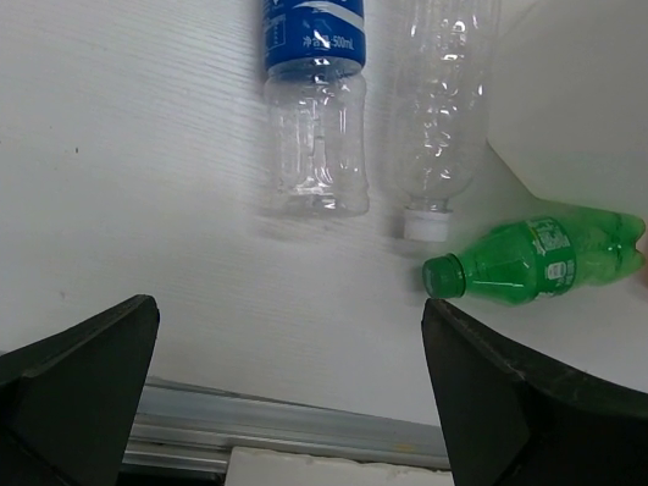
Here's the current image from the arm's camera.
Which direction, as seen by the camera, would carry the blue-labelled bottle @ column 314, row 90 toward the green bottle @ column 533, row 261 rather than away from it: right or left?

right

To avoid crossing, the arm entering from the image's left edge should take which object, the blue-labelled bottle @ column 314, row 90 or the green bottle @ column 533, row 261?

the blue-labelled bottle

